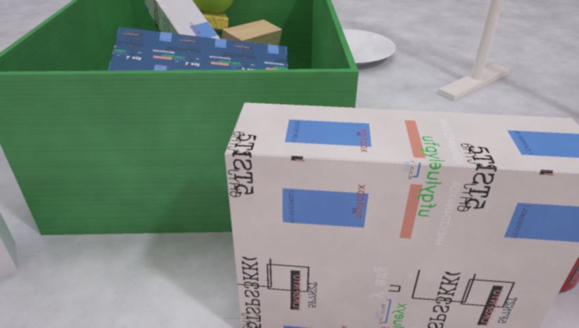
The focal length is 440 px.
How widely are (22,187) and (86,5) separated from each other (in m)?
0.251

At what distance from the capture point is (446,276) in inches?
11.20

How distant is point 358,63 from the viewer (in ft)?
2.530

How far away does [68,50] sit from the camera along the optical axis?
1.586ft

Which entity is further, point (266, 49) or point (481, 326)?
point (266, 49)

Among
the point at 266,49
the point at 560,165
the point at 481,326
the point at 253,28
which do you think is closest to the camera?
the point at 560,165

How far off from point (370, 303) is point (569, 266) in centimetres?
12.7

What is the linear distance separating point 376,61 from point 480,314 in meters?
0.575

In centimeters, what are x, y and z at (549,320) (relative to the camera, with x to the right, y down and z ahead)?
(21.2, 12.7, 35.5)

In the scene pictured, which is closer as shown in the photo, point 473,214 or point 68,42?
point 473,214

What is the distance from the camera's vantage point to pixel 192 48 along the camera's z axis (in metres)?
0.415

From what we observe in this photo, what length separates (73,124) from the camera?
36.2 centimetres

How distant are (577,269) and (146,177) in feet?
1.225

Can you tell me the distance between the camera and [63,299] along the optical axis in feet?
1.215

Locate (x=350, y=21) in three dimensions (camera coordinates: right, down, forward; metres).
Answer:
(0.139, -0.323, 0.991)

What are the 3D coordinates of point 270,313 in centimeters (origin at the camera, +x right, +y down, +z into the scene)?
(-1.4, 11.2, 32.5)

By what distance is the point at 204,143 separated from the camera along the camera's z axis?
376 mm

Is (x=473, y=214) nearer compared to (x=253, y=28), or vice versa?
(x=473, y=214)

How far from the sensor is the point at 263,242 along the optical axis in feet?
0.927

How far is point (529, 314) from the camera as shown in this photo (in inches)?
11.74

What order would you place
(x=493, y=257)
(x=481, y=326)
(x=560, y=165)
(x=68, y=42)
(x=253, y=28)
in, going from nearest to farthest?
(x=560, y=165)
(x=493, y=257)
(x=481, y=326)
(x=68, y=42)
(x=253, y=28)

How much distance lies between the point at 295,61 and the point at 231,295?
18.80 inches

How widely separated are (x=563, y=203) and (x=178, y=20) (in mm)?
462
